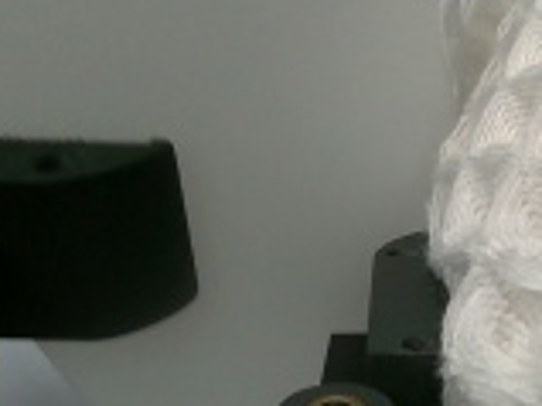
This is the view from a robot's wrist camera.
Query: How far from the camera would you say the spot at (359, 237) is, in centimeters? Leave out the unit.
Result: 12.8
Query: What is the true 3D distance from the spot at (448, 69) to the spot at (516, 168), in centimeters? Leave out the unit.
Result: 3.3
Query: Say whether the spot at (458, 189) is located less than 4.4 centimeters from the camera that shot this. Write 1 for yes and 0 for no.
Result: 0
